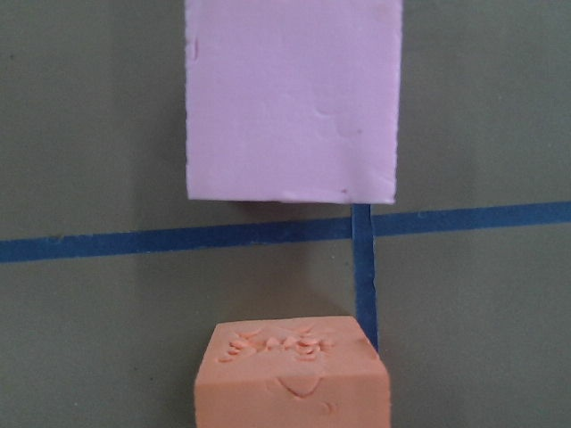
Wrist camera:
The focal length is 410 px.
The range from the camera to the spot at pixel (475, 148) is eighteen centimetres.
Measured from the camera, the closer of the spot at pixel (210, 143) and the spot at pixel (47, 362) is the spot at pixel (210, 143).
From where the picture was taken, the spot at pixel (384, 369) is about thirteen centimetres away.
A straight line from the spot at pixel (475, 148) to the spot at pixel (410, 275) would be six centimetres long.
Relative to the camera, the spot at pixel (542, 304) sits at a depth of nineteen centimetres.
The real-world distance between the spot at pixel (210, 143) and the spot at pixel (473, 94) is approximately thirteen centimetres.
